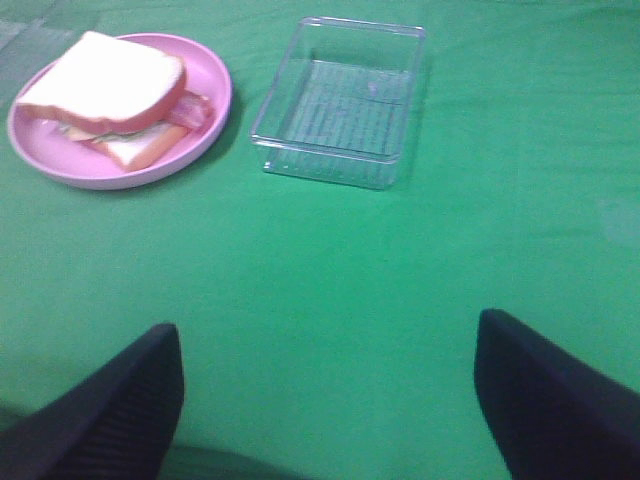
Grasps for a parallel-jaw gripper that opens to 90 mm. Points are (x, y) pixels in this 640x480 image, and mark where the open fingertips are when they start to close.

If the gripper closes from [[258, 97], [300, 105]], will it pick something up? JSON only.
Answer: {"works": true}

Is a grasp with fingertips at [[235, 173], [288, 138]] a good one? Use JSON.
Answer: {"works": true}

